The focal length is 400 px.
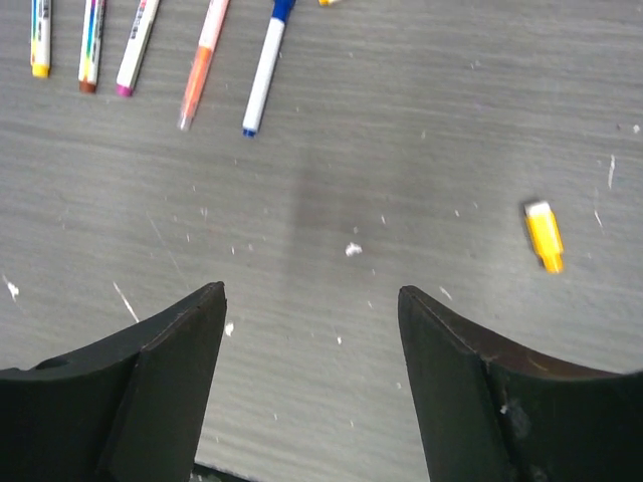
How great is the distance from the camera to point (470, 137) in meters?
0.232

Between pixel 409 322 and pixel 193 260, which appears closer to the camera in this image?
pixel 409 322

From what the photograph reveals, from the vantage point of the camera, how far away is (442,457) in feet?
0.320

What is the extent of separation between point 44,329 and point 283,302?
206 mm

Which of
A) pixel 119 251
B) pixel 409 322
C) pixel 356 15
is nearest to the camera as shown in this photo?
pixel 409 322

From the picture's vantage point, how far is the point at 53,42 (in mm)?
277

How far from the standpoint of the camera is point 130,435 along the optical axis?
75 millimetres

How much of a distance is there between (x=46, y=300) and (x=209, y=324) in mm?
259

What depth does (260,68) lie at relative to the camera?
0.244m

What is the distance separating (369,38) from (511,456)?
0.233m

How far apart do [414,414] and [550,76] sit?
0.731ft

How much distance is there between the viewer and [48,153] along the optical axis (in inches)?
11.49

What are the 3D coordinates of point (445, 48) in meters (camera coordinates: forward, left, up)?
(0.228, -0.075, 0.115)

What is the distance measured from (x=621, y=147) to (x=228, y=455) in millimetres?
330

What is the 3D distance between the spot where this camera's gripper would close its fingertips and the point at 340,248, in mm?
111

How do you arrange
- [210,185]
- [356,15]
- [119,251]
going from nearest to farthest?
[356,15] → [210,185] → [119,251]

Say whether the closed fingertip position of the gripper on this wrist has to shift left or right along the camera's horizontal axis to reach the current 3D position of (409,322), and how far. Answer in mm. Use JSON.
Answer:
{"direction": "right", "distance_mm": 33}

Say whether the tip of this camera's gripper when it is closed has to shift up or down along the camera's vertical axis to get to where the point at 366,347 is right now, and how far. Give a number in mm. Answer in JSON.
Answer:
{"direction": "down", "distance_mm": 51}

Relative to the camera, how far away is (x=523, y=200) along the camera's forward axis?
23.1 centimetres

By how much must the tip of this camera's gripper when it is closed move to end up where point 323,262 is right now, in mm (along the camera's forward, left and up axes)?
(112, -7, 7)

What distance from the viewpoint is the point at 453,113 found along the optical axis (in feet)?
0.761

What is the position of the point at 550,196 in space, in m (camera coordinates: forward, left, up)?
(0.228, -0.136, 0.029)

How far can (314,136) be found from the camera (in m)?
0.250

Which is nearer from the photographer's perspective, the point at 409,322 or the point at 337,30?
the point at 409,322

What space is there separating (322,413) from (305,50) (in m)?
0.242

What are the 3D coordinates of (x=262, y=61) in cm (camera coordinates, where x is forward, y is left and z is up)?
(24.3, 3.3, 11.4)
